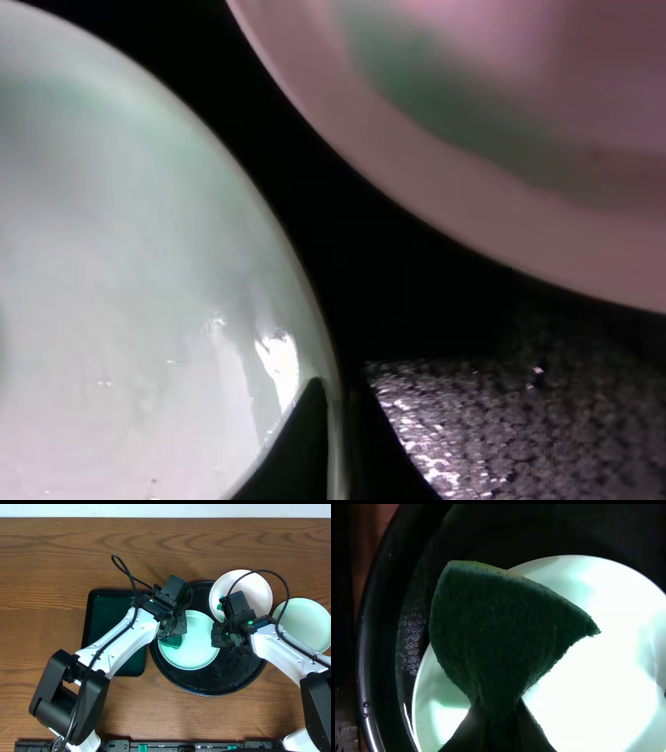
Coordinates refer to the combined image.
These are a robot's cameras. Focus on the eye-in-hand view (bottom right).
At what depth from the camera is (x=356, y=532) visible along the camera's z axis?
12.1 centimetres

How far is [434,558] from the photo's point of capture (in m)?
0.13

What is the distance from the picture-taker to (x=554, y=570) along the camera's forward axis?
0.14m

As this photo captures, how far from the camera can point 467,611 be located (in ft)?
0.27

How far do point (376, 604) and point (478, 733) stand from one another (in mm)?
91

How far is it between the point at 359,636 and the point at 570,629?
10.6cm

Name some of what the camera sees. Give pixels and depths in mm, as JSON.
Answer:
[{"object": "dark green sponge", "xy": [497, 648], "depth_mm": 80}]

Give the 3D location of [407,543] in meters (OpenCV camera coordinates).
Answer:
(-0.049, -0.044, 0.116)

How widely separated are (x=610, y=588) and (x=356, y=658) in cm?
15.9

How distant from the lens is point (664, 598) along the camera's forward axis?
145 millimetres

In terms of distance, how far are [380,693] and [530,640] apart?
10.2 cm

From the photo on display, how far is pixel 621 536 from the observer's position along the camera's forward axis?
0.15 m

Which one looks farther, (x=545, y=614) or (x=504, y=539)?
(x=504, y=539)

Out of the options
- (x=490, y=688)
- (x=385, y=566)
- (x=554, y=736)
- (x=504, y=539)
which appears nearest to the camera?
(x=490, y=688)

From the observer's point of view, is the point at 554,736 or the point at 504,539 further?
the point at 554,736

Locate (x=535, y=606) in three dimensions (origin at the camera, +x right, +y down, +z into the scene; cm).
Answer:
(1.2, -0.8, 8.0)

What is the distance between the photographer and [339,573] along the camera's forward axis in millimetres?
111

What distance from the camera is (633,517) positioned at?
0.15 m
